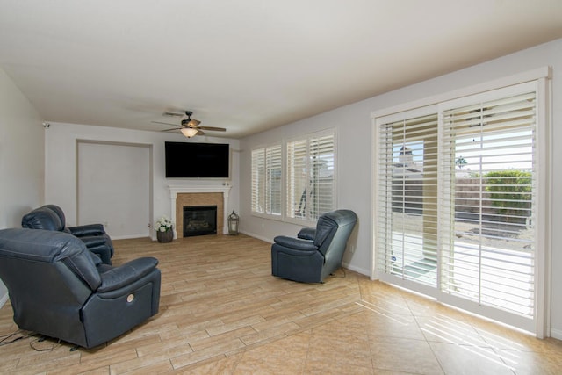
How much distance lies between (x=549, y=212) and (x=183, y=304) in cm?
384

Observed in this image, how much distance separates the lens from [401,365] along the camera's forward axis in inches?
90.0

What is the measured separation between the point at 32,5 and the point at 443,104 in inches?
155

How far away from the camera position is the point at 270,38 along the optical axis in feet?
8.52

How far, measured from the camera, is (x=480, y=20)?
2.30 m

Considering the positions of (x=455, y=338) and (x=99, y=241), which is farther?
(x=99, y=241)

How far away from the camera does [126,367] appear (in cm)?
225

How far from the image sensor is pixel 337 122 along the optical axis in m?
5.00

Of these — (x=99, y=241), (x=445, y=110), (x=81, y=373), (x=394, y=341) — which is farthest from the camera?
(x=99, y=241)

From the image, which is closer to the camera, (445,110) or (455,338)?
(455,338)

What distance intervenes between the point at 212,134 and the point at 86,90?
3760 millimetres

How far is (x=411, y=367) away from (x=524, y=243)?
64.5 inches

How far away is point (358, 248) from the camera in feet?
15.2

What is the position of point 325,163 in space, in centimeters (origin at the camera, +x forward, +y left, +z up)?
(525, -80, 43)

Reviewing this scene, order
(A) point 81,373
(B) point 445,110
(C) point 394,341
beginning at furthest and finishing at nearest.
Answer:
(B) point 445,110, (C) point 394,341, (A) point 81,373

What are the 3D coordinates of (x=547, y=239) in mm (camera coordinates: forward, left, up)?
(2643, -2415, -470)

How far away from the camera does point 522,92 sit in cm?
279

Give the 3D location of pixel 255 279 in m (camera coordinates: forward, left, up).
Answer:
(4.32, 0.38, -1.37)

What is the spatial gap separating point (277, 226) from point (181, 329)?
13.1ft

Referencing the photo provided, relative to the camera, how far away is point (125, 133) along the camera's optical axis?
691cm

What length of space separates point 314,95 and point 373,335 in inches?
125

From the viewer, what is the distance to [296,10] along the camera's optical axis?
2.18 m

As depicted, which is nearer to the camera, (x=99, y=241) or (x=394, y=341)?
(x=394, y=341)
